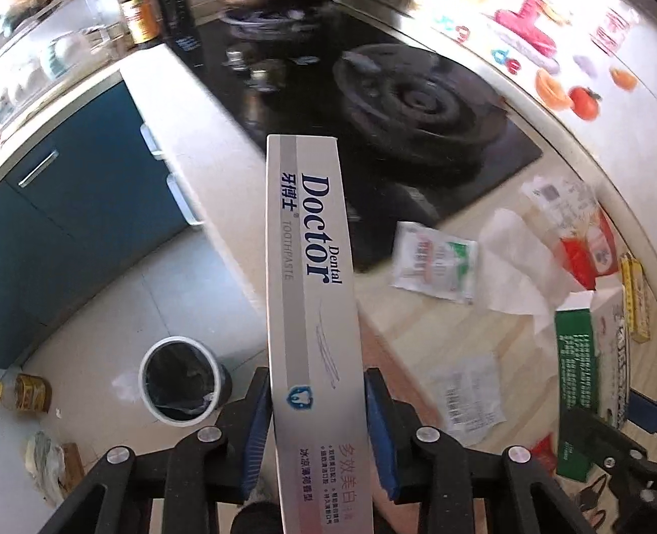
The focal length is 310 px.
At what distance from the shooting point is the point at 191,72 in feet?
1.63

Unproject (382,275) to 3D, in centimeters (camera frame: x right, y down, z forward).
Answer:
(5.9, 0.9, 33.2)

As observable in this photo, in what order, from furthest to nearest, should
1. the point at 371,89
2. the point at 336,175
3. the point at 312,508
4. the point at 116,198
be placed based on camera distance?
1. the point at 116,198
2. the point at 371,89
3. the point at 336,175
4. the point at 312,508

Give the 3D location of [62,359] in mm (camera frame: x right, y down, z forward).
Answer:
(-1182, 376, 944)

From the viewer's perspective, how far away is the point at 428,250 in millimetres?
341

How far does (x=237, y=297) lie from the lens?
1.08m

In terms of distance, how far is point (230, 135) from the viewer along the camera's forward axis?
41.5 cm

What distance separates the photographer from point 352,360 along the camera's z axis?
108 millimetres

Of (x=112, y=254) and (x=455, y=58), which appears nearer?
(x=455, y=58)

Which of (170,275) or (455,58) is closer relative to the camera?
(455,58)

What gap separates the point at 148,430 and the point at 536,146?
140.9cm

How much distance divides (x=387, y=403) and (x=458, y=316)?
0.26 meters

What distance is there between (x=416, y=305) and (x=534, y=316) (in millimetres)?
160

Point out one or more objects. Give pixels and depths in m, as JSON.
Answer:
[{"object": "wooden counter", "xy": [415, 345], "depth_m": 0.304}, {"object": "white sachet", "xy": [436, 266], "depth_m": 0.336}, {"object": "receipt", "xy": [466, 396], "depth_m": 0.282}, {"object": "bin", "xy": [179, 381], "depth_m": 0.872}, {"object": "long toothpaste box", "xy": [311, 274], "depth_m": 0.121}, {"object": "crumpled tissue", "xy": [522, 274], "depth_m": 0.337}]

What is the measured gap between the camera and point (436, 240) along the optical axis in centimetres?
34.6

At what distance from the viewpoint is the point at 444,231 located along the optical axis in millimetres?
357

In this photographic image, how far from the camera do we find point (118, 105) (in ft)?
1.93

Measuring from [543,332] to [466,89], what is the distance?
398 millimetres
